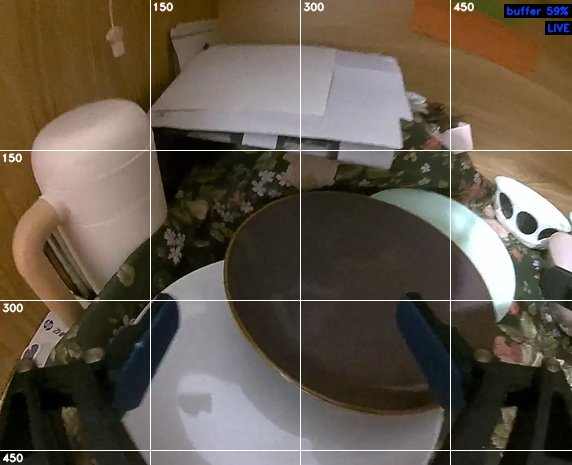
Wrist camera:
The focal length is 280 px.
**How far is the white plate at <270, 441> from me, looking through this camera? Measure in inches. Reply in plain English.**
Close to 5.0 inches.

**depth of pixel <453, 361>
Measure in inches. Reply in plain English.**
Close to 2.6 inches.

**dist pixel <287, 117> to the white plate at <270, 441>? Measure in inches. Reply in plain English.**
It comes to 8.3 inches.

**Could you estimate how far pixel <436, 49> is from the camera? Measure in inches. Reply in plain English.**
Somewhere near 10.7 inches.

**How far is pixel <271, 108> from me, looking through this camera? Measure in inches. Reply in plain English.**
7.6 inches, roughly.

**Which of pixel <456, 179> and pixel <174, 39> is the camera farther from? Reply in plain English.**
That's pixel <456, 179>.

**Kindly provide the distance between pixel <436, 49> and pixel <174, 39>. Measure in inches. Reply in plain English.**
That's roughly 12.6 inches.

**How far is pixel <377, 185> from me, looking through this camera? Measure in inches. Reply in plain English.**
Close to 11.0 inches.

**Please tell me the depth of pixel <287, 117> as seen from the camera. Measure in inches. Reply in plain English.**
I'd say 7.4 inches.

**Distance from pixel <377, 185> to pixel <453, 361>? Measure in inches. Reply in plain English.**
~9.2 inches

